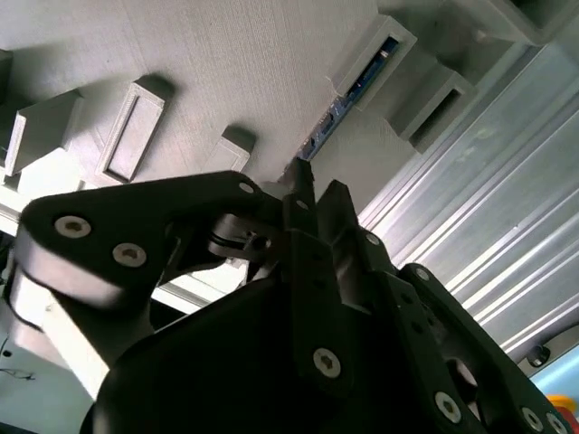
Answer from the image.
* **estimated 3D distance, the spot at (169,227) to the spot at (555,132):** 202 mm
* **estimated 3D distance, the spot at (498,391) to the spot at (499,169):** 147 mm
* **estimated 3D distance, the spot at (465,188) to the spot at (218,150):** 141 mm
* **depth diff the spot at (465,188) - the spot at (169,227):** 117 mm
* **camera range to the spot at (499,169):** 199 mm
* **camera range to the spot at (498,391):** 87 mm
